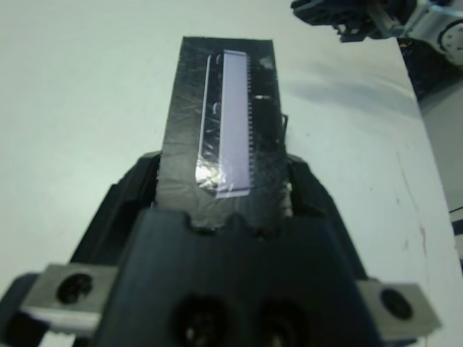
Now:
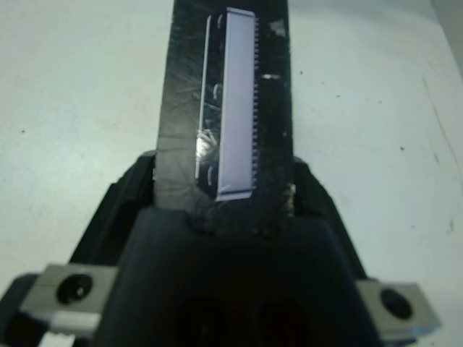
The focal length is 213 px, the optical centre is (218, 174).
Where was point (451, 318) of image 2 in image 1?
hidden
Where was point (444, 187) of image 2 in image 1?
[401, 219]
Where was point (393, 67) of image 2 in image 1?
[373, 144]
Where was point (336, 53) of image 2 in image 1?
[332, 130]
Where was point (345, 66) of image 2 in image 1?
[337, 137]
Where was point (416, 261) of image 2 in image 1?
[369, 253]
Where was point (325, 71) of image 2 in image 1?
[322, 138]
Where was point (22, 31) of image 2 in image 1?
hidden
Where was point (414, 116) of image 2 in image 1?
[383, 173]
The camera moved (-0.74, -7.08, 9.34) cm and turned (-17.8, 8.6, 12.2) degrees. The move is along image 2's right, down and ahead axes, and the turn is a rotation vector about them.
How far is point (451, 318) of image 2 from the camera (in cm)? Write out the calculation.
Match in image 1: hidden, so can't triangulate
Depth ≈ 11.7 cm
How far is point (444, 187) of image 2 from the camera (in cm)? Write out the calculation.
Match in image 1: (401, 219)
Lens distortion: too large to triangulate
Depth ≈ 14.4 cm
